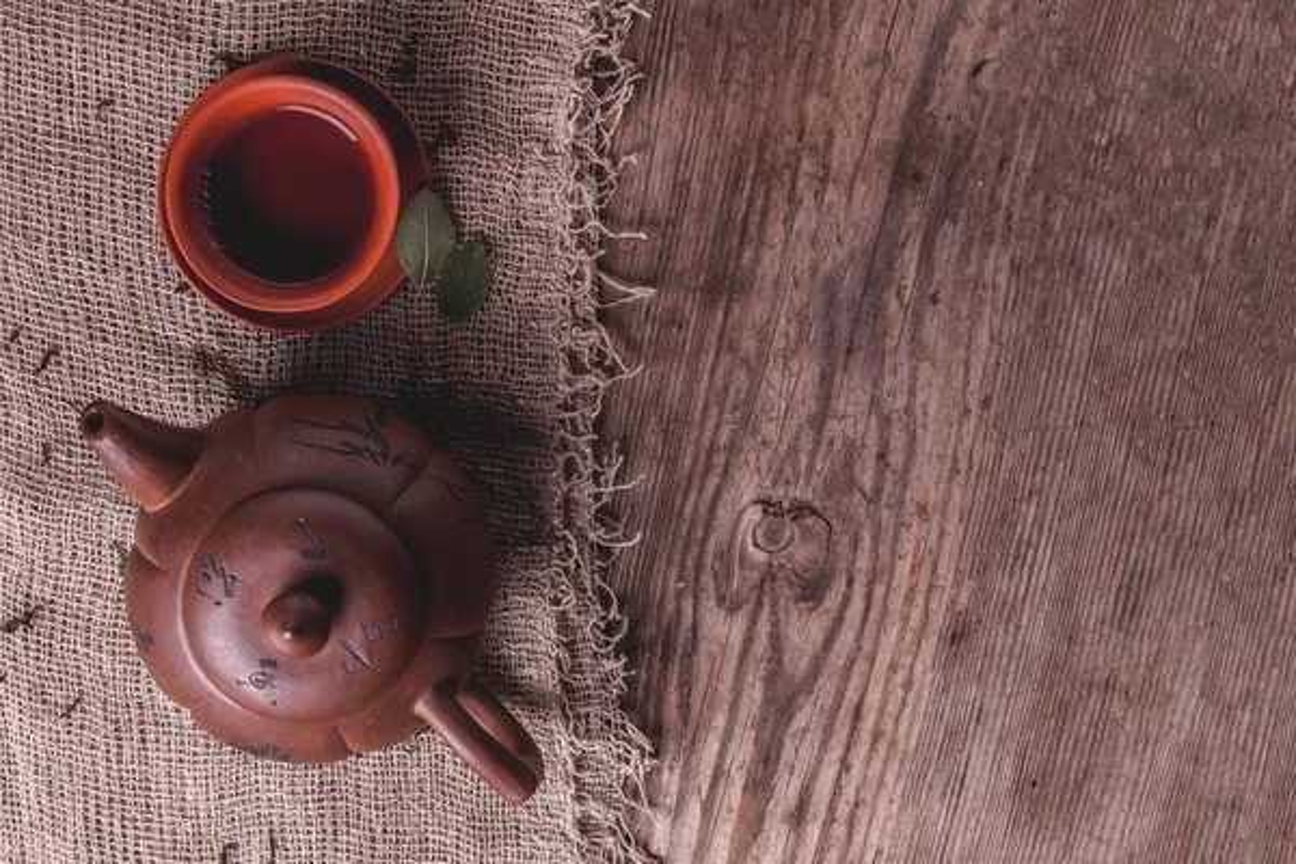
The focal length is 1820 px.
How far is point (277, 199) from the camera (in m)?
0.533
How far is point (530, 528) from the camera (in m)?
0.571
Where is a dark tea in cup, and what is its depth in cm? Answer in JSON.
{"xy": [290, 195], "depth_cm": 53.3}
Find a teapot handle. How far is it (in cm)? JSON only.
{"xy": [484, 737], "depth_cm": 50.7}
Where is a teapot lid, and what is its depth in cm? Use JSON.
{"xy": [301, 605], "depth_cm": 46.9}
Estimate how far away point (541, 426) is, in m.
0.569
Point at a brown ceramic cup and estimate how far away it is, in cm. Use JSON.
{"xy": [225, 126], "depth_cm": 52.5}
